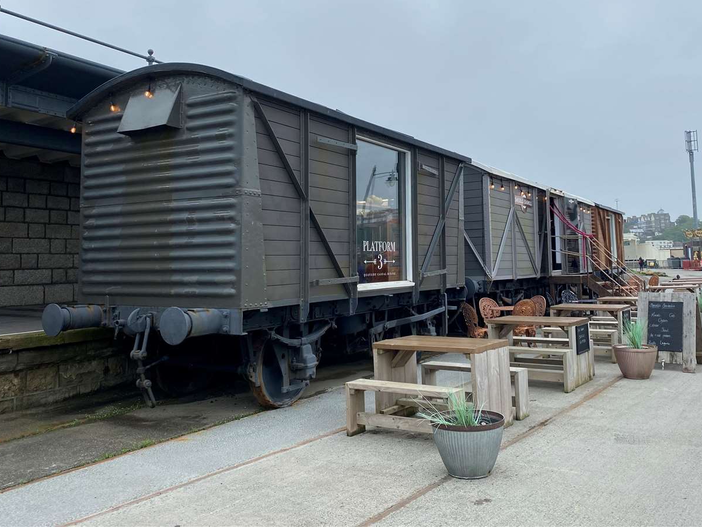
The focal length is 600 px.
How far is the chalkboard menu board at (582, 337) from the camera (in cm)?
684.0
